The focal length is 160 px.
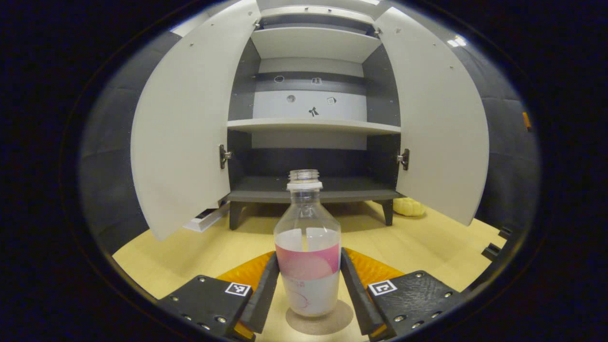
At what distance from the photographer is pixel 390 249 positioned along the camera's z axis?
1.049 ft

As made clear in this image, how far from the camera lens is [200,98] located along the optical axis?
8.99 inches

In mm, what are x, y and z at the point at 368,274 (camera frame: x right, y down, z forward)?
(50, 91, 85)

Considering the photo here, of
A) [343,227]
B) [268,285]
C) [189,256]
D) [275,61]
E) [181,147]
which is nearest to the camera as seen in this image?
[268,285]

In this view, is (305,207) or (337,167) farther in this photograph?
(337,167)

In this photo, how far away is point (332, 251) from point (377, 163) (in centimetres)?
50.1

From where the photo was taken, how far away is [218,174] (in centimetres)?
34.1

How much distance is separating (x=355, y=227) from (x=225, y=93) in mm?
601

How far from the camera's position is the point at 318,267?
107 mm

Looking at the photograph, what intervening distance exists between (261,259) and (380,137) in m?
0.55

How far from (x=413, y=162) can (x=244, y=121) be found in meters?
0.46

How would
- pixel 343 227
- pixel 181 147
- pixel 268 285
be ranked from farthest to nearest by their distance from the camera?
pixel 343 227 → pixel 181 147 → pixel 268 285

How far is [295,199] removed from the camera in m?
0.13

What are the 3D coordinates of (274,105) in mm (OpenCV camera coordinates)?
(-128, -326, 611)

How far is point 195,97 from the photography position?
212 millimetres

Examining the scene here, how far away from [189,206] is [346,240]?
0.40m

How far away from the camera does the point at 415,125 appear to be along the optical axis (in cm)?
31.0

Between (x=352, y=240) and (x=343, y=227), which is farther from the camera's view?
(x=343, y=227)

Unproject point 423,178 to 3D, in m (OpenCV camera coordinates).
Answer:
(0.294, 0.019, 0.295)

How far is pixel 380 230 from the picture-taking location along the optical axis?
0.42 m

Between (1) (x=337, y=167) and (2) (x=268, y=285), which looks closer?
(2) (x=268, y=285)

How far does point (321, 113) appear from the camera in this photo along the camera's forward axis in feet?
2.07

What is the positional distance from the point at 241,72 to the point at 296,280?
609 mm
